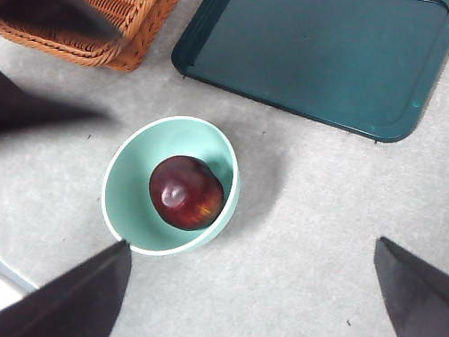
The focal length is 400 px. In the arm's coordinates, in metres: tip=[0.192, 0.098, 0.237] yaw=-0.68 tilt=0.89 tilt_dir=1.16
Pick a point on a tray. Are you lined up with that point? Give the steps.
Tray: at (341, 51)
Spot straight below the gripper: (338, 319)
Error right in the image ≈ 0.026 m
Error up in the image ≈ 0.243 m
Image right, in the arm's axes = (cos(yaw), sin(yaw)) = (cos(-0.68), sin(-0.68)) = (0.778, -0.629)
Image up, in the arm's axes = (-sin(yaw), cos(yaw)) = (0.629, 0.778)
Move = error right × image right + error up × image up = 0.026 × (0.778, -0.629) + 0.243 × (0.629, 0.778) = (0.173, 0.173) m
Goal = tip + move = (0.192, 0.098) + (0.173, 0.173) = (0.365, 0.271) m
Distance to move = √(0.173² + 0.173²) = 0.245 m
Lined up (within 0.02 m)? 0.245 ≥ 0.02, so no
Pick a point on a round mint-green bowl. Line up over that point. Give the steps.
Round mint-green bowl: at (132, 217)
Spot straight below the gripper: (338, 319)
Error right in the image ≈ -0.172 m
Error up in the image ≈ 0.084 m
Image right, in the arm's axes = (cos(yaw), sin(yaw)) = (cos(-0.68), sin(-0.68)) = (0.778, -0.629)
Image up, in the arm's axes = (-sin(yaw), cos(yaw)) = (0.629, 0.778)
Move = error right × image right + error up × image up = -0.172 × (0.778, -0.629) + 0.084 × (0.629, 0.778) = (-0.081, 0.174) m
Goal = tip + move = (0.192, 0.098) + (-0.081, 0.174) = (0.111, 0.272) m
Distance to move = √((-0.081)² + 0.174²) = 0.192 m
Lined up to begin with (within 0.02 m)? 0.192 ≥ 0.02, so no
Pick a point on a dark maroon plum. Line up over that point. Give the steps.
Dark maroon plum: at (185, 191)
Spot straight below the gripper: (338, 319)
Error right in the image ≈ -0.104 m
Error up in the image ≈ 0.089 m
Image right, in the arm's axes = (cos(yaw), sin(yaw)) = (cos(-0.68), sin(-0.68)) = (0.778, -0.629)
Image up, in the arm's axes = (-sin(yaw), cos(yaw)) = (0.629, 0.778)
Move = error right × image right + error up × image up = -0.104 × (0.778, -0.629) + 0.089 × (0.629, 0.778) = (-0.025, 0.135) m
Goal = tip + move = (0.192, 0.098) + (-0.025, 0.135) = (0.167, 0.233) m
Distance to move = √((-0.025)² + 0.135²) = 0.137 m
Lined up to begin with (within 0.02 m)? 0.137 ≥ 0.02, so no
